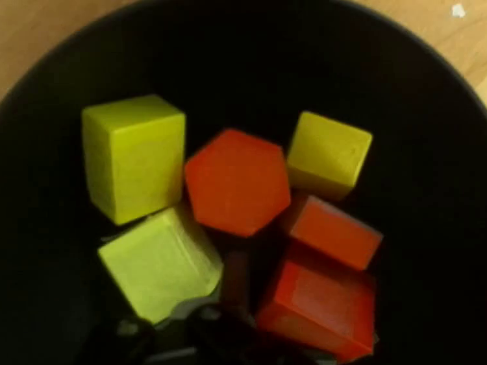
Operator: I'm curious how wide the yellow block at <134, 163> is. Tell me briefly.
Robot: Maybe 3.3 centimetres.
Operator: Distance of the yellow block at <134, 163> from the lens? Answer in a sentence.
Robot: It's roughly 15.2 centimetres from the lens.
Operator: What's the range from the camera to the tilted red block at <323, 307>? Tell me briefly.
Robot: Looks like 16.8 centimetres.
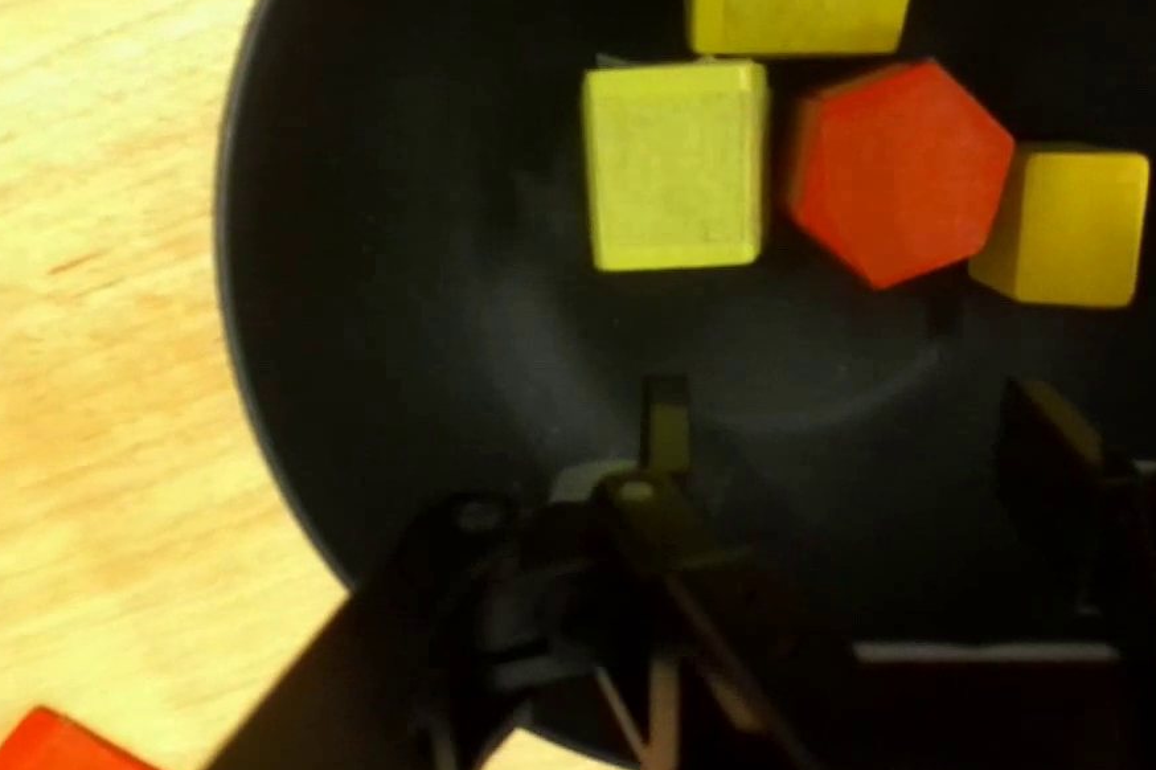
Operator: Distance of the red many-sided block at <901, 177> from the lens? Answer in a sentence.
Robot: It's roughly 16.9 centimetres from the lens.
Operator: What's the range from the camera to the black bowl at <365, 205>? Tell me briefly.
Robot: Looks like 16.5 centimetres.
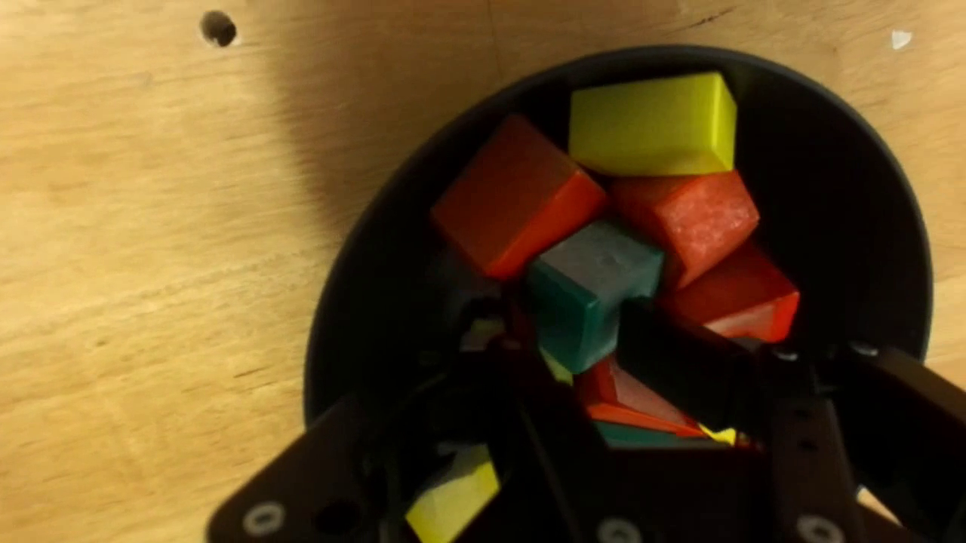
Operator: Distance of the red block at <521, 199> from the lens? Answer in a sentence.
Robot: It's roughly 14.6 centimetres from the lens.
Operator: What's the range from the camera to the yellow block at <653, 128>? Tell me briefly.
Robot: Looks like 13.3 centimetres.
